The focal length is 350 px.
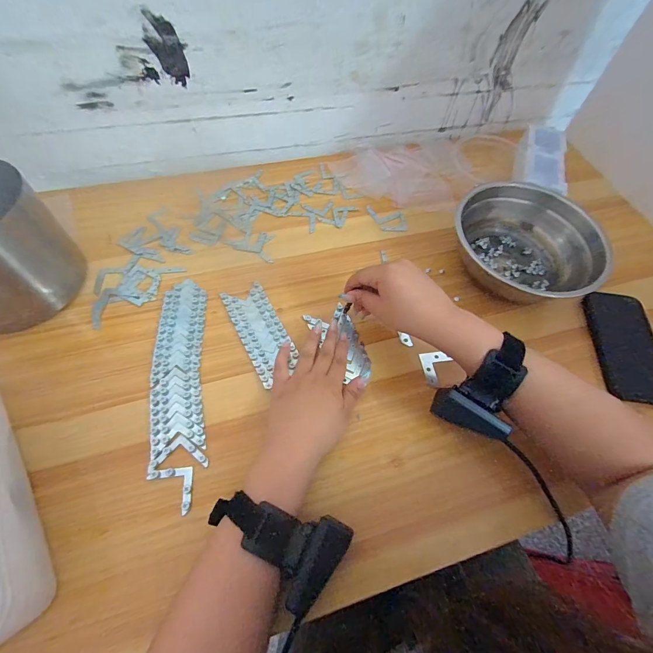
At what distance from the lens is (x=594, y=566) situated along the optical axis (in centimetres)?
25.6

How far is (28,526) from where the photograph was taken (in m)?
0.284

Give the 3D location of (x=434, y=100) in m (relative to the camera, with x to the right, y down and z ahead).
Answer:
(0.183, -0.383, 0.588)

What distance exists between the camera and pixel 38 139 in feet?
1.527

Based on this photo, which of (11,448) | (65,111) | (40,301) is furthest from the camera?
(65,111)

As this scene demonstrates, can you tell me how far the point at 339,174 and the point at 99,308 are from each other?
40.3 centimetres

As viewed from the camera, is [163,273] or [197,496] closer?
[197,496]

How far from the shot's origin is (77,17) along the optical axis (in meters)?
0.391

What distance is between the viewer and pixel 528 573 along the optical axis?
285 mm

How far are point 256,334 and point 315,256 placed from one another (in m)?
0.148

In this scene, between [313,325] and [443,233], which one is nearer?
[313,325]

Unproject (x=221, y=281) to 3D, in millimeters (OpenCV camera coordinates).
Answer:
(-138, -59, 455)

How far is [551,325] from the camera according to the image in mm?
474

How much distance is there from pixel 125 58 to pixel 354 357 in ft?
1.526

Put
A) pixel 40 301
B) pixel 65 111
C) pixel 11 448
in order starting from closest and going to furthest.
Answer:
pixel 11 448
pixel 40 301
pixel 65 111

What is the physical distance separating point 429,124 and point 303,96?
24.3 centimetres

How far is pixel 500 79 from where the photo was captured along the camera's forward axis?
0.587m

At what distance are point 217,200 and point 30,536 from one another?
1.458 ft

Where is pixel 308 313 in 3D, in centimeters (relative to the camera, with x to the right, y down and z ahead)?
(-2.3, -1.6, 44.0)

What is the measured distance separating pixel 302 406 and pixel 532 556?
0.234 meters

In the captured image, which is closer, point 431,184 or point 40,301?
point 40,301

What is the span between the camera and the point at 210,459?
34.8cm

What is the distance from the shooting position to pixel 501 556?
1.006 ft
